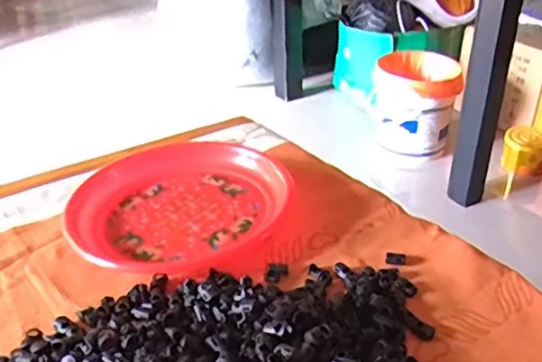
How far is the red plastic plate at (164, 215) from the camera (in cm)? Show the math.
Edges: (65, 208), (290, 208)
Actual span ≈ 24.0 cm
Span in pixels = 290 − 65 = 225 px
Focal length ≈ 580 px
Depth = focal length × actual span ÷ span in pixels = 580 × 24.0 ÷ 225 = 61.9 cm
